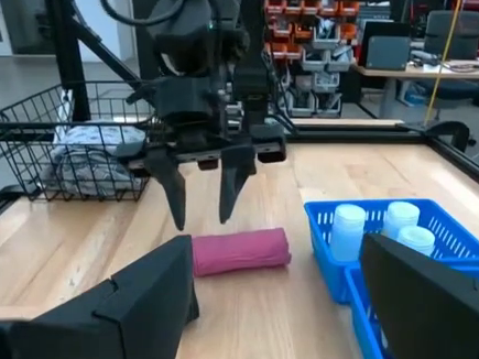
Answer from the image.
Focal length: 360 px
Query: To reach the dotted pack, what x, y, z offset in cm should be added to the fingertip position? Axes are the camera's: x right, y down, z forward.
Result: [-20.5, -6.5, 37.8]
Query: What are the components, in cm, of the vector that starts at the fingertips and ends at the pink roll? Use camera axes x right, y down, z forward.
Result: [-1.1, 5.1, 27.0]
